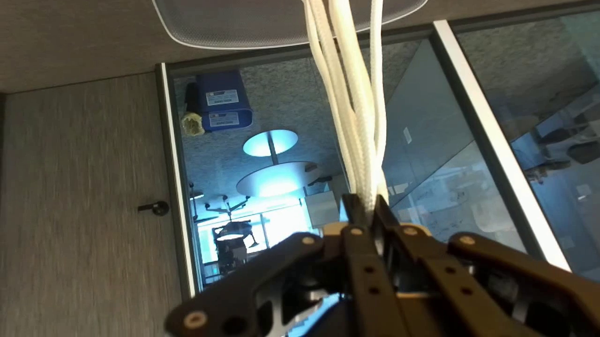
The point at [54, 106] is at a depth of 214.0 cm.
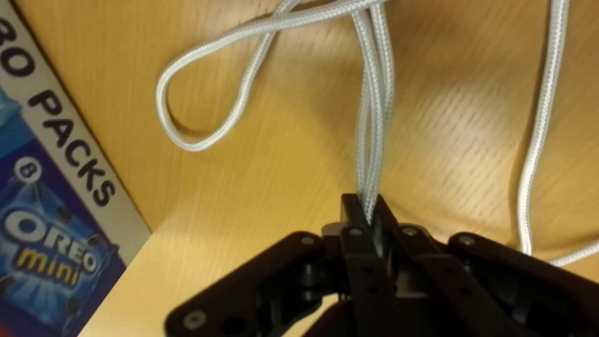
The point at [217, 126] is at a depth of 22.4 cm.
